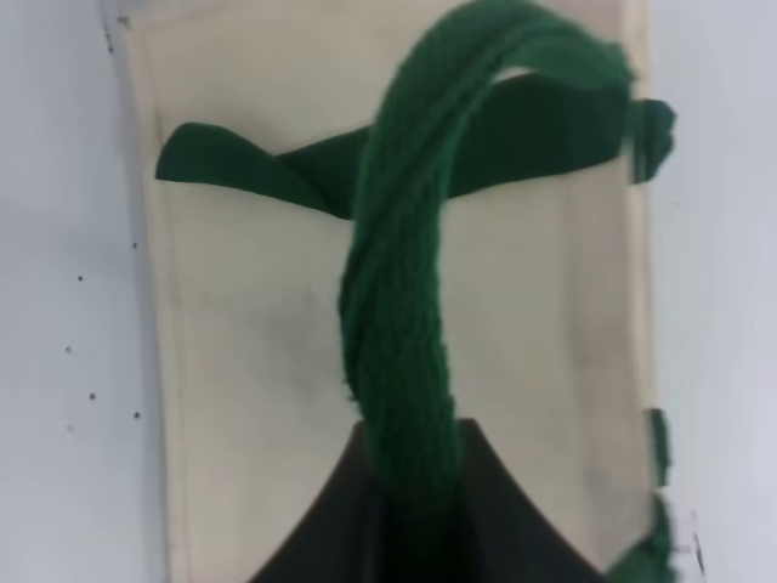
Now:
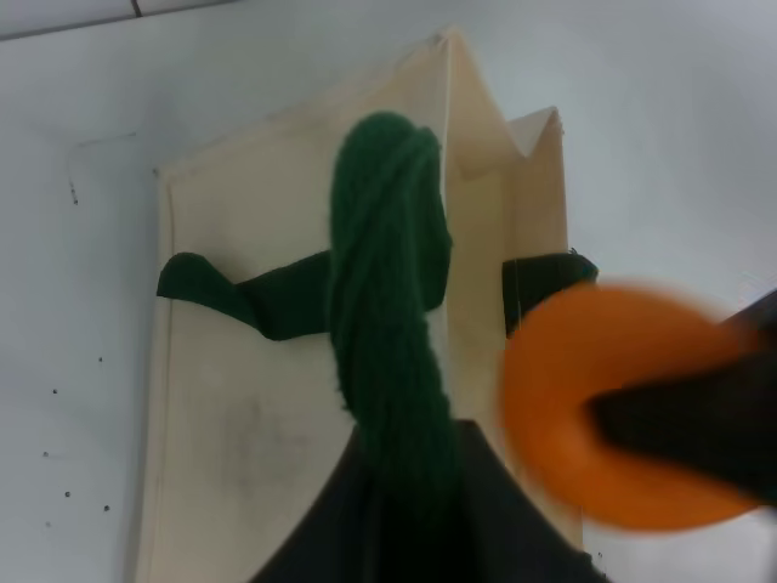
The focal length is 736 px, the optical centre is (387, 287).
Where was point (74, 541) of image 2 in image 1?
[95, 451]
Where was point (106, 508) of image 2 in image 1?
[135, 415]
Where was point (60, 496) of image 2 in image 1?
[79, 401]
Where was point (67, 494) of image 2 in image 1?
[87, 400]
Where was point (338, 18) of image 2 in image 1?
out of view
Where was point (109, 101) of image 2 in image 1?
out of view
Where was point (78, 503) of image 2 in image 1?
[99, 410]
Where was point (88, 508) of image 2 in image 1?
[110, 416]
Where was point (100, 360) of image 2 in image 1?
[125, 248]
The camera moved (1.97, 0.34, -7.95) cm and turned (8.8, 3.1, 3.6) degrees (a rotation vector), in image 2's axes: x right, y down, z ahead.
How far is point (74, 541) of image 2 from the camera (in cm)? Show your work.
Match in image 1: (95, 451)
Lens distortion: small
With the camera's turn undone = (95, 451) rotated by (-8.8, -3.1, -3.6) degrees = (47, 602)
Parallax in y = 602 − 541 = 61 px
Pixels from centre = 602 − 287 = 315 px
Depth = (focal length × move down − pixels from centre × move ahead) / parallax = (736 × 0.34 − 315 × (-7.95)) / 61 = (250.24 − (-2504.25)) / 61 = 2754.49 / 61 = 45.2 cm
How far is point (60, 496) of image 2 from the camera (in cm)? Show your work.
Match in image 1: (79, 401)
Lens distortion: small
With the camera's turn undone = (79, 401) rotated by (-8.8, -3.1, -3.6) degrees = (30, 547)
Parallax in y = 547 − 496 = 51 px
Pixels from centre = 547 − 287 = 260 px
Depth = (focal length × move down − pixels from centre × move ahead) / parallax = (736 × 0.34 − 260 × (-7.95)) / 51 = (250.24 − (-2067)) / 51 = 2317.24 / 51 = 45.4 cm
